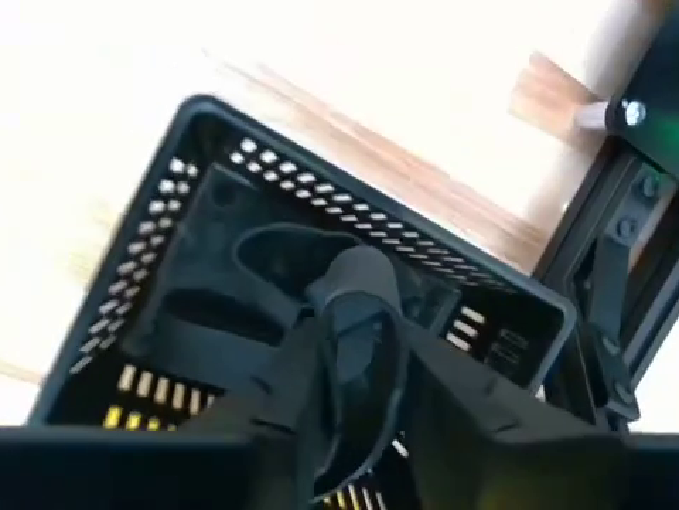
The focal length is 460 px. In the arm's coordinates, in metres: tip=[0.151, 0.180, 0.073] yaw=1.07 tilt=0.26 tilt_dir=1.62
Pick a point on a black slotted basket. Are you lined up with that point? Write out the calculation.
Black slotted basket: at (227, 163)
Where the gripper would land: (295, 258)
Offset right in the picture ~ -0.026 m
Offset up in the picture ~ 0.038 m
Picture right, in the arm's axes = (cos(yaw), sin(yaw)) = (cos(1.07), sin(1.07)) = (0.480, 0.877)
Picture up, in the arm's axes = (-sin(yaw), cos(yaw)) = (-0.877, 0.480)
Move = offset right * picture right + offset up * picture up = -0.026 * (0.480, 0.877) + 0.038 * (-0.877, 0.480) = (-0.046, -0.005) m
New position = tip + move = (0.151, 0.180) + (-0.046, -0.005) = (0.105, 0.175) m
Length of the move = sqrt((-0.046)**2 + (-0.005)**2) = 0.046 m
Lined up (within 0.02 m)? 0.046 >= 0.02, so no
